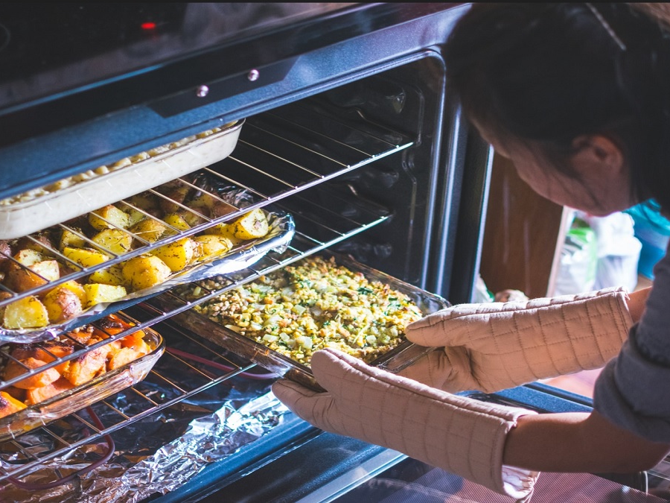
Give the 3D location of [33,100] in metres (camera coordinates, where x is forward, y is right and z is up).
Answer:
(0.85, -0.30, 0.15)

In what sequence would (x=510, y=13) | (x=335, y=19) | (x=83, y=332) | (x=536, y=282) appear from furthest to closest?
1. (x=536, y=282)
2. (x=83, y=332)
3. (x=335, y=19)
4. (x=510, y=13)

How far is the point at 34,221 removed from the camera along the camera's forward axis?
1.12 meters

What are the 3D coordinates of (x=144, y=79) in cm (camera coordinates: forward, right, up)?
(92, -20, 18)

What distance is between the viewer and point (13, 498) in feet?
4.10

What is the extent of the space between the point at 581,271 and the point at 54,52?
1.78m

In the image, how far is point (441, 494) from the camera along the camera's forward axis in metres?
1.33

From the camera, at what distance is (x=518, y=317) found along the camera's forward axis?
1365mm

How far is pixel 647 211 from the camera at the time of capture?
7.86ft

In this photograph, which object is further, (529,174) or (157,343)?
(157,343)

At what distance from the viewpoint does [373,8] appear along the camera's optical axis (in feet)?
3.58

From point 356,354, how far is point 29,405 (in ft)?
1.66

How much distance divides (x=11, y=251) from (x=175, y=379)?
377mm

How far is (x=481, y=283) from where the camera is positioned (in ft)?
6.84

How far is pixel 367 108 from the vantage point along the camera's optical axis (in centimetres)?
152

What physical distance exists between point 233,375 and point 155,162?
1.32 feet

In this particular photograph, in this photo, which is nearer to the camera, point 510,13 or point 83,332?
point 510,13

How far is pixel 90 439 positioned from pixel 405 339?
0.54 metres

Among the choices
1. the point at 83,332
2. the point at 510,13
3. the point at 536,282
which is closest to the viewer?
the point at 510,13

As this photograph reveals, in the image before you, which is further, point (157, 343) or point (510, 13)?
point (157, 343)

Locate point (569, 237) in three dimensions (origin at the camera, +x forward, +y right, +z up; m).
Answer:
(2.42, 0.65, 0.04)

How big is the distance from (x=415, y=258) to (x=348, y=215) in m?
0.17

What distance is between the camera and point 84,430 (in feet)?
4.48
